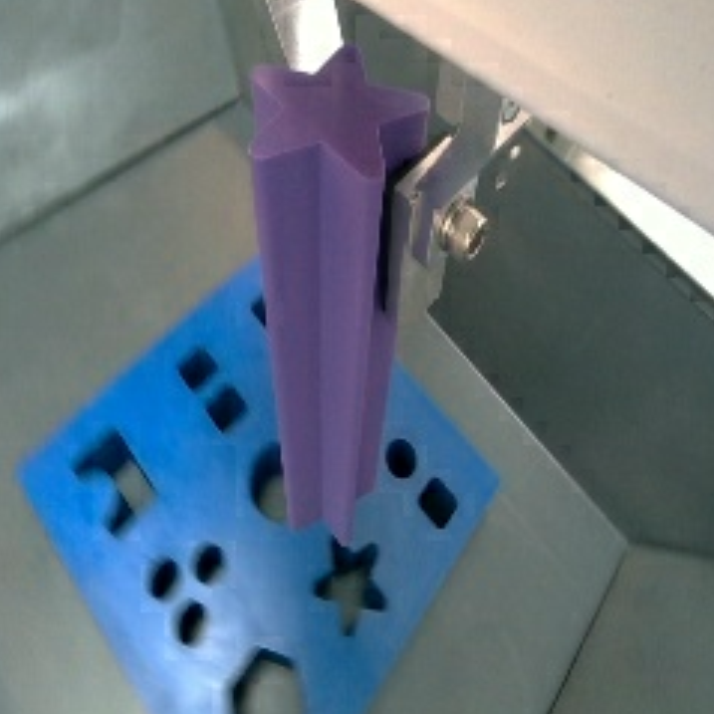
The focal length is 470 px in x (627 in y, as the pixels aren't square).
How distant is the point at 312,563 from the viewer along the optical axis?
290 millimetres

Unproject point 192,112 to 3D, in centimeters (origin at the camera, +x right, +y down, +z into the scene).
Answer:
(-17.7, -19.9, 49.4)

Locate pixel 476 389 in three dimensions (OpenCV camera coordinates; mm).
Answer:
(105, 22, 415)

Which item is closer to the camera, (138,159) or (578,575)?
(578,575)

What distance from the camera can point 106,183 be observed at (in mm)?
453

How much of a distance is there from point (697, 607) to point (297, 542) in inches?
10.48

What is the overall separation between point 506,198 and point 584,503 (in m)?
0.197

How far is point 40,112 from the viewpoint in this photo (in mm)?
416

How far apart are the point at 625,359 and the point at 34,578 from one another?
42.5 cm

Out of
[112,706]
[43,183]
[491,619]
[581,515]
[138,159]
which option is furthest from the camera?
[138,159]

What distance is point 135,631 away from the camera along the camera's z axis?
0.858ft

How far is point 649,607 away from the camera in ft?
1.080

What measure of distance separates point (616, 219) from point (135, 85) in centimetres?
44.6

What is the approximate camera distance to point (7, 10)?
0.398m

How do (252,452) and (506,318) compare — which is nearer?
(252,452)

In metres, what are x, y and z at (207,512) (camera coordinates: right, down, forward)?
(-0.095, 0.074, 0.293)

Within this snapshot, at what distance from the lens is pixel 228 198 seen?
0.464 m

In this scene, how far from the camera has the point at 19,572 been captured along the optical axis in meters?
0.309

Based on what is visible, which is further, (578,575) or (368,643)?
(578,575)

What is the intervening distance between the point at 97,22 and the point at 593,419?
52.1 cm

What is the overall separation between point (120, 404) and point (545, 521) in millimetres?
325

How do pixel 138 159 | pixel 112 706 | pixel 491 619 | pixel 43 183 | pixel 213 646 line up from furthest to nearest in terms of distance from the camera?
pixel 138 159 → pixel 43 183 → pixel 491 619 → pixel 112 706 → pixel 213 646

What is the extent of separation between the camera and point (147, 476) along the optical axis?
0.297 metres
